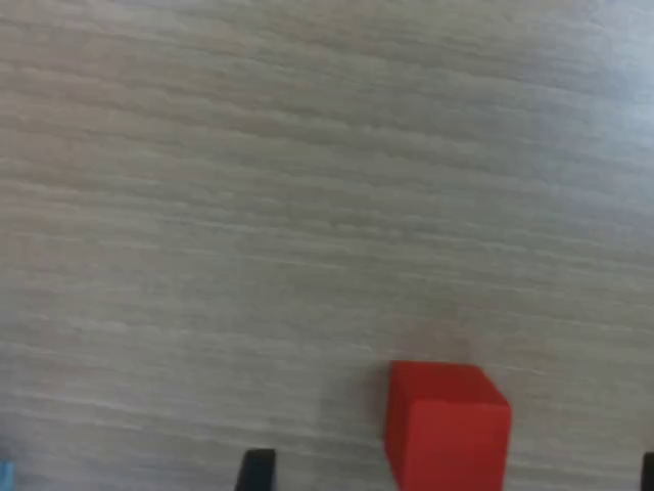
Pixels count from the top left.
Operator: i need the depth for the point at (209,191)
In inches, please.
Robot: 6.3 inches
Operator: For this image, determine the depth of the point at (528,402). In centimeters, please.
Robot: 17.9 centimeters
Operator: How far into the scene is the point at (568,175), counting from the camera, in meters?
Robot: 0.167 meters
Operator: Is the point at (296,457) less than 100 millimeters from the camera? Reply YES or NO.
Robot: NO
